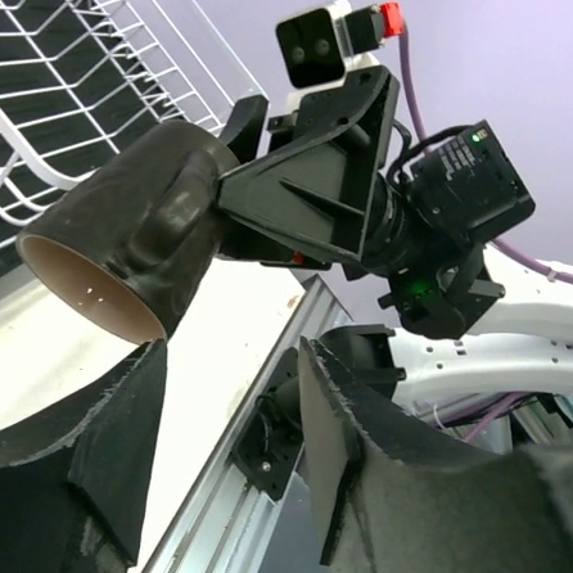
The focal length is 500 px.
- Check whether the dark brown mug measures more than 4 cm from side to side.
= Yes.
